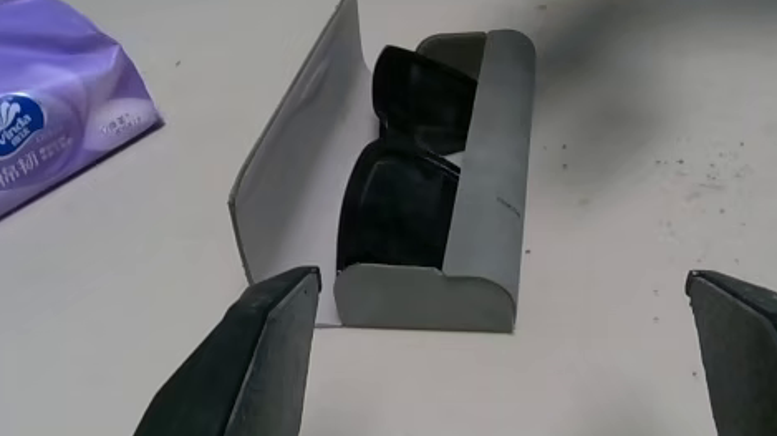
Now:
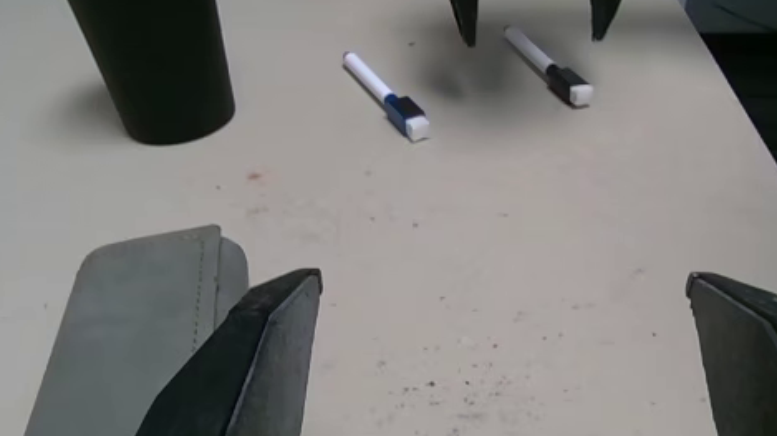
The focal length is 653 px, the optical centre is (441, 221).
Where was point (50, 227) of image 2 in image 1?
[378, 32]
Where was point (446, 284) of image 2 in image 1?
[703, 100]
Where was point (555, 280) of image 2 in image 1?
out of view
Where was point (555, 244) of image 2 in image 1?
out of view
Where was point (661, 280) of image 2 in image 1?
out of view
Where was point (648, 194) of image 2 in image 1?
out of view
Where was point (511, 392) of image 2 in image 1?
[749, 181]
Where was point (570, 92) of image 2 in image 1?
out of view
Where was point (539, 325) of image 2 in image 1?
out of view
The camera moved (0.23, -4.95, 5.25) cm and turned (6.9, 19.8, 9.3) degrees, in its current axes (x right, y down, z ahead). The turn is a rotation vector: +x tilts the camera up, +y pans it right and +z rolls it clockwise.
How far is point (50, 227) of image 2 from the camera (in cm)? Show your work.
In image 1: (378, 32)
Lens distortion: small
Without the rotation = (378, 32) rotated by (-6.9, -19.8, -9.3) degrees = (111, 133)
Disparity in y = 133 - 227 = -94 px
Pixels from centre = 133 - 221 = -88 px
Depth = (focal length · move down - pixels from centre · move ahead) / disparity = (653 · (-4.95) - (-88) · 5.25) / (-94) = (-3232.35 - (-462)) / (-94) = -2770.35 / (-94) = 29.5 cm
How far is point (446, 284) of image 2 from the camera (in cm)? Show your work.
In image 1: (703, 100)
Lens distortion: small
Without the rotation = (703, 100) rotated by (-6.9, -19.8, -9.3) degrees = (449, 166)
Disparity in y = 166 - 284 = -118 px
Pixels from centre = 166 - 221 = -55 px
Depth = (focal length · move down - pixels from centre · move ahead) / disparity = (653 · (-4.95) - (-55) · 5.25) / (-118) = (-3232.35 - (-288.75)) / (-118) = -2943.6 / (-118) = 24.9 cm
